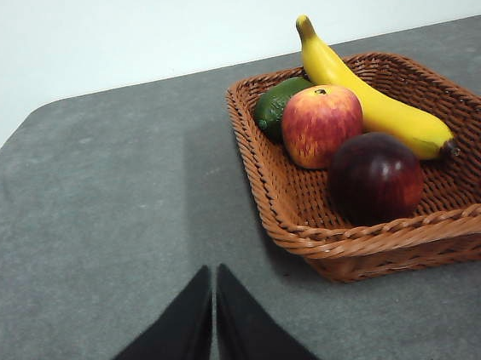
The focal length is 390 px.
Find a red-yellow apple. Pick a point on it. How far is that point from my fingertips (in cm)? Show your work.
Where the fingertips would meet: at (217, 276), depth ≈ 12.3 cm
Red-yellow apple: at (322, 117), depth ≈ 31.4 cm
Ahead = object depth - fingertip depth = 31.4 - 12.3 = 19.1 cm
Right of the fingertips ≈ 8.7 cm
Down from the fingertips ≈ -8.4 cm
Distance = √(ahead² + right² + down²) = √(19.1² + 8.7² + (-8.4)²) = 22.6 cm
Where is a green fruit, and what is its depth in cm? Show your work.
Position in the image: (271, 102)
Edge pixels: (263, 132), (294, 77)
Size in pixels = √((294 - 263)² + (132 - 77)²) = 63 px
Physical size ≈ 6.8 cm
Distance = focal length · physical size / size in pixels = 390 · 6.8 / 63 = 42.1 cm
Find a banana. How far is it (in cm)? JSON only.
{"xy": [425, 134], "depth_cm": 30.7}
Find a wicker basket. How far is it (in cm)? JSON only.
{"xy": [440, 234], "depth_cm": 20.1}
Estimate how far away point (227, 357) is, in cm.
10.3
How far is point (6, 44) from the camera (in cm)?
65.0
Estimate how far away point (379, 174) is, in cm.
24.7
